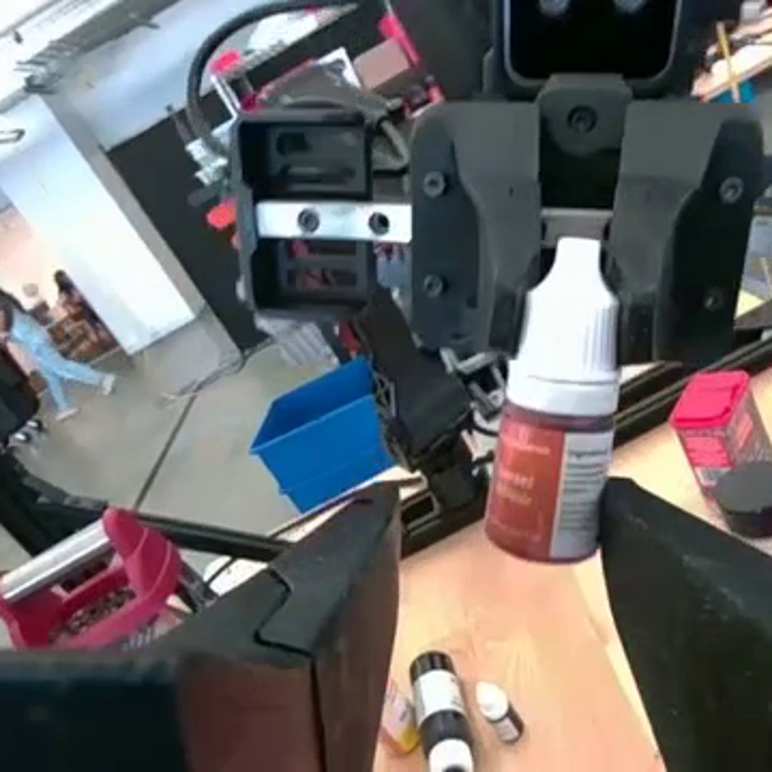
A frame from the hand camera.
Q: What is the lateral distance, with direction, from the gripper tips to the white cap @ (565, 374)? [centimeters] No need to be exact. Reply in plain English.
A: Roughly 1 cm right for the white cap @ (565, 374).
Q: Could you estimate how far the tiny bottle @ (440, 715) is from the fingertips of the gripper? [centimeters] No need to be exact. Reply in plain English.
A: Roughly 41 cm.
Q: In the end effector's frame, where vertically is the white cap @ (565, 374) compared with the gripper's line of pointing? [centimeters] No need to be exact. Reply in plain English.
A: Nudge it 2 cm up.
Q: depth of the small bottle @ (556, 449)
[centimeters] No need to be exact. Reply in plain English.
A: It's about 10 cm away.
